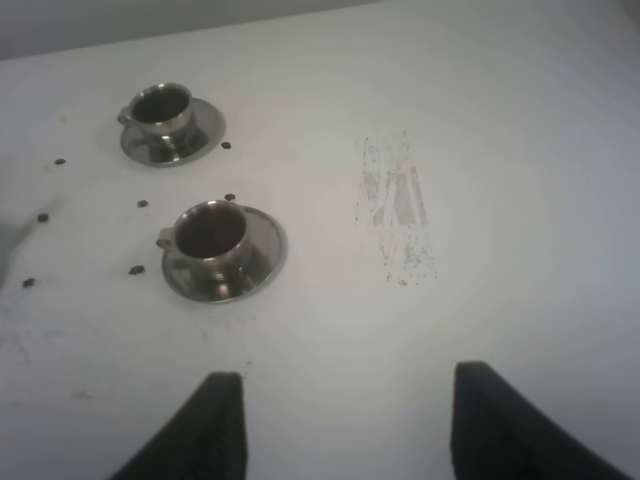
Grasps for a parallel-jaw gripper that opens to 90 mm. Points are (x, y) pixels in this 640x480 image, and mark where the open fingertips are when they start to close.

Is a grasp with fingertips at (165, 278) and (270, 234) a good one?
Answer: Yes

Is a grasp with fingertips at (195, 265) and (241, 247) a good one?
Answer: No

